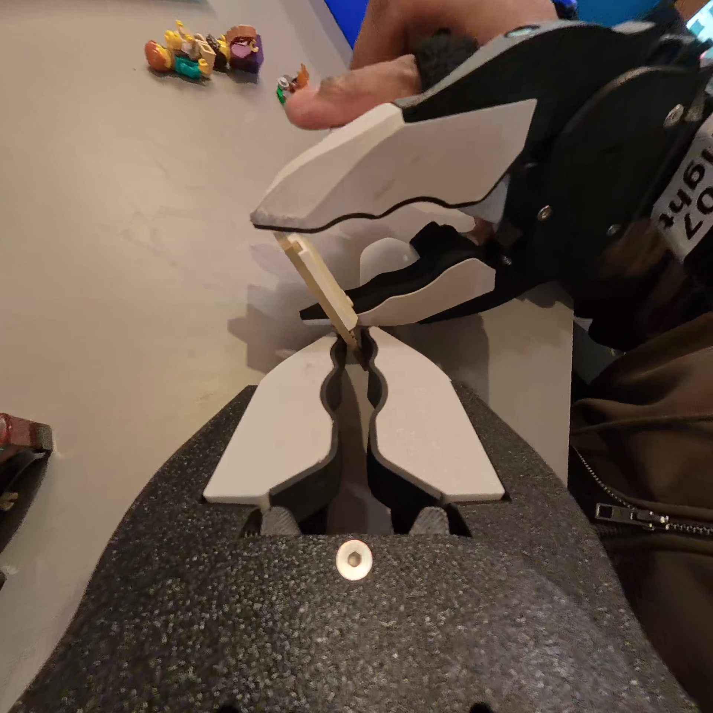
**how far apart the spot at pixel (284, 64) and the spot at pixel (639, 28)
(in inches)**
9.7

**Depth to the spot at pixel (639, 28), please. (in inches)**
3.2

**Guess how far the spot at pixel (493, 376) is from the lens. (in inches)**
8.7

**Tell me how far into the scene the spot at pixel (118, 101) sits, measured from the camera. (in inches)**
6.4

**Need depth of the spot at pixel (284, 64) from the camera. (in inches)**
9.2

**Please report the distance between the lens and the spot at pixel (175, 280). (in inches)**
5.7

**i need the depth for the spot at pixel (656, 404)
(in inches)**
8.7

